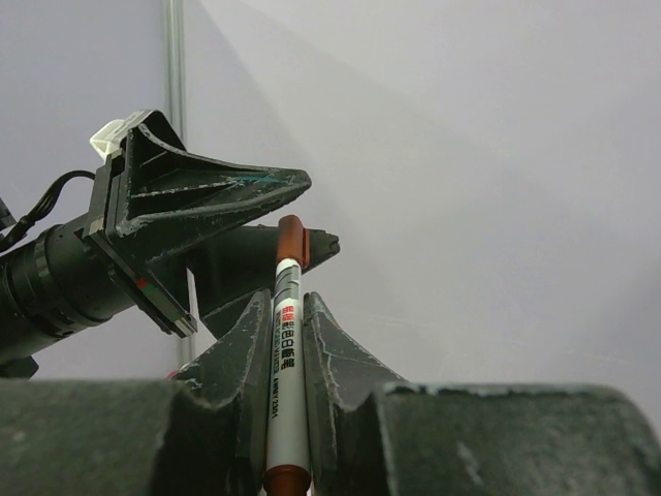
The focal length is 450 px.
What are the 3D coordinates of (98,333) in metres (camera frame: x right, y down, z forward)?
(-0.446, 0.164, 0.821)

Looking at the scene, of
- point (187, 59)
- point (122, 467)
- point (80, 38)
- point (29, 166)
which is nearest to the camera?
point (122, 467)

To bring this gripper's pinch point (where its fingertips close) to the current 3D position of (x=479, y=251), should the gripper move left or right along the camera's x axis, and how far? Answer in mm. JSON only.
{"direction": "right", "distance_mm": 247}

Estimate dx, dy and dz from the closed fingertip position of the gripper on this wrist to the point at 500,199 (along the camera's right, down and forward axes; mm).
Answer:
(270, -90, 549)

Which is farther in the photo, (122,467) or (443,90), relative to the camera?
(443,90)

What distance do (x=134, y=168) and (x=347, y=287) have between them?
2.109ft

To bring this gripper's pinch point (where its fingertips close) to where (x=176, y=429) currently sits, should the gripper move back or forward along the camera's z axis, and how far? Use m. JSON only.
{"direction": "back", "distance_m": 0.118}

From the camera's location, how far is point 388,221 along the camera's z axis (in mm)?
779

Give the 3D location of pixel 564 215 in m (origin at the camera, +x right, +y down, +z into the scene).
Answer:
(0.333, -0.046, 0.665)

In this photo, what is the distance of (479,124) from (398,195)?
0.542ft

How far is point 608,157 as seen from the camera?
632mm

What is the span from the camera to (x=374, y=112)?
761 millimetres

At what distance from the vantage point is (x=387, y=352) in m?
0.82

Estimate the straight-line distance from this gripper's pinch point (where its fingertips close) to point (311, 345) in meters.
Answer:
0.05

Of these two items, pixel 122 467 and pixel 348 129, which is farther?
pixel 348 129

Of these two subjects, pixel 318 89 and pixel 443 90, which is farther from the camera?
pixel 318 89

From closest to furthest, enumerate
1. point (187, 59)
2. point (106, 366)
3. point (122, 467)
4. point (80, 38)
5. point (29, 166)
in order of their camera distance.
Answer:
1. point (122, 467)
2. point (29, 166)
3. point (80, 38)
4. point (106, 366)
5. point (187, 59)

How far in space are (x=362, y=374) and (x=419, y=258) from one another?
0.70 metres

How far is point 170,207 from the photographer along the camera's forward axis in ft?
0.65

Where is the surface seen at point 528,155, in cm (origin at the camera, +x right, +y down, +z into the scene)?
(28.6, -13.4, 67.3)

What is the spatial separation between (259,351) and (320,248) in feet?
0.42

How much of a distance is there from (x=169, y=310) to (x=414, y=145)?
60.3 centimetres

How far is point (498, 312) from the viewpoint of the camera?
72.4 centimetres

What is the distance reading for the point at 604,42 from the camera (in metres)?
0.61

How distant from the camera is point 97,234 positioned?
0.601 ft

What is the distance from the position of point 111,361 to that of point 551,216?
32.33 inches

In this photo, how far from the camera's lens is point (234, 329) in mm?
105
